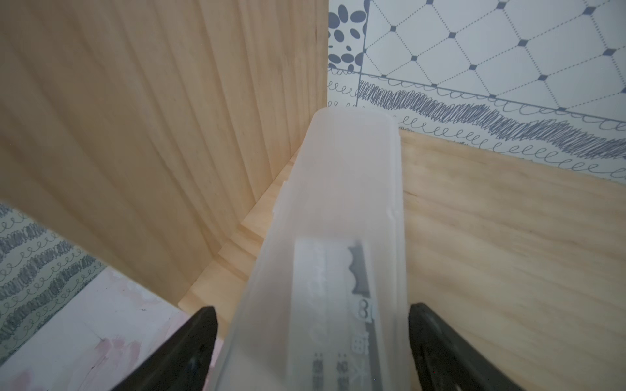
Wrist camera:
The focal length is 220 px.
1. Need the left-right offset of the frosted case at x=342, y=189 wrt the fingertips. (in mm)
20 mm right
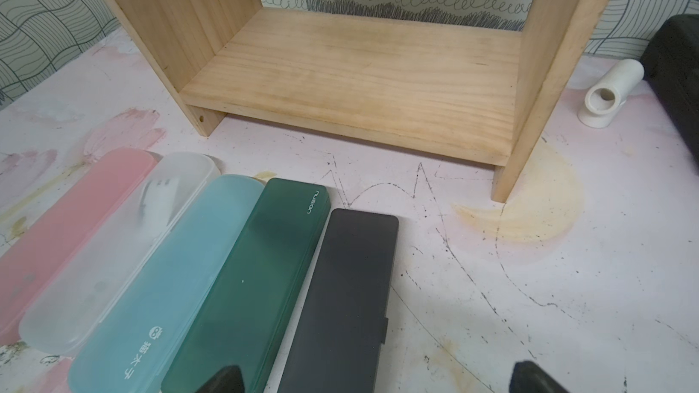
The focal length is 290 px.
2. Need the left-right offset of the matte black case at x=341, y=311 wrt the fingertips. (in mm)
28 mm left
